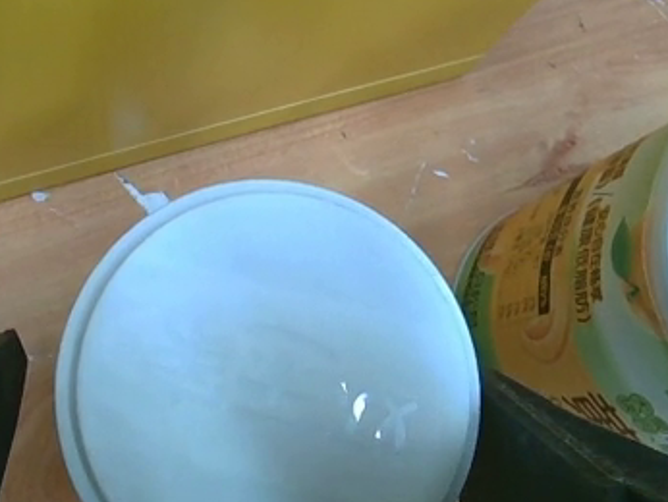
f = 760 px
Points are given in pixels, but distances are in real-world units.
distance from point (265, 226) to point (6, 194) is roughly 9 cm
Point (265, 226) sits 12 cm from the camera.
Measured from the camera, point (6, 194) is 17 cm away.
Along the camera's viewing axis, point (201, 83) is 16 cm out.
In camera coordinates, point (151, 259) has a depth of 11 cm.
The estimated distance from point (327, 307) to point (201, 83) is 7 cm.
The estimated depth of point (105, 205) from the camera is 18 cm.
